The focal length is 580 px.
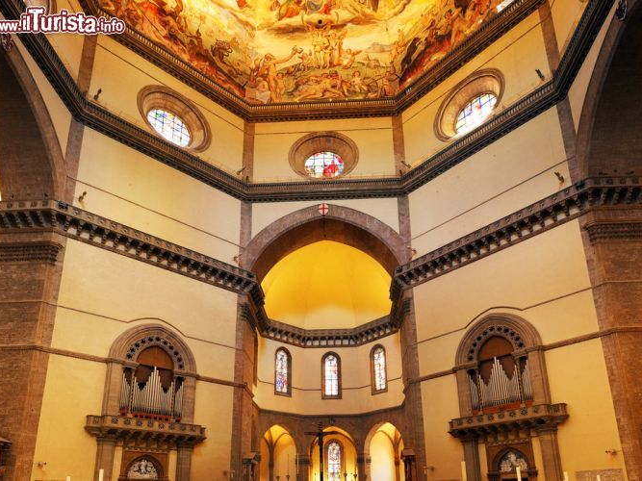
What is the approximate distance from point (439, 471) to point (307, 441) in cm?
1390

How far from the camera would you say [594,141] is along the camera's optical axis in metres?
19.3

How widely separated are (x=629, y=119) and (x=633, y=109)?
0.39 meters

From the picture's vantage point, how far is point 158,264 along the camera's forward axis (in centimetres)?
2330

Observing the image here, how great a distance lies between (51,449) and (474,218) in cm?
1747

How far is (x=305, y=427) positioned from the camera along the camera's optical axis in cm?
3482

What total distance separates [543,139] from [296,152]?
1260cm

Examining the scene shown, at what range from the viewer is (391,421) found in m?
33.5

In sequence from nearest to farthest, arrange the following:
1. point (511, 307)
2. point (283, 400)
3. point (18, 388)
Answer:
point (18, 388) < point (511, 307) < point (283, 400)

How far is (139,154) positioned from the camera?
24198 mm

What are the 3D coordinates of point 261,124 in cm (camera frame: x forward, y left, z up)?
(3040, 313, 608)

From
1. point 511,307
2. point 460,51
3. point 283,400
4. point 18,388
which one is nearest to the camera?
point 18,388

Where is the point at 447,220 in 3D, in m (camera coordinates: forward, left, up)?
(25.20, -5.49, 0.86)

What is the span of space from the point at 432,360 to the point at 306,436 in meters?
13.6

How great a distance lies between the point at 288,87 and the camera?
31.3 metres

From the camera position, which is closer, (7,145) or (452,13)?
(7,145)

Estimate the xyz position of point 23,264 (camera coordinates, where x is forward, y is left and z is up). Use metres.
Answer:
(19.57, 10.02, -0.80)

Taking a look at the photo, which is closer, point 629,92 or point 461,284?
point 629,92

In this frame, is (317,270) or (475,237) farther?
(317,270)

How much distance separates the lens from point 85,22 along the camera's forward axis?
846 inches

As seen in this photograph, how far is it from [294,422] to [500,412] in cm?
1686

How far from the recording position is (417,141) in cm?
2827

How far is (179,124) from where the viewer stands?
27.6 m
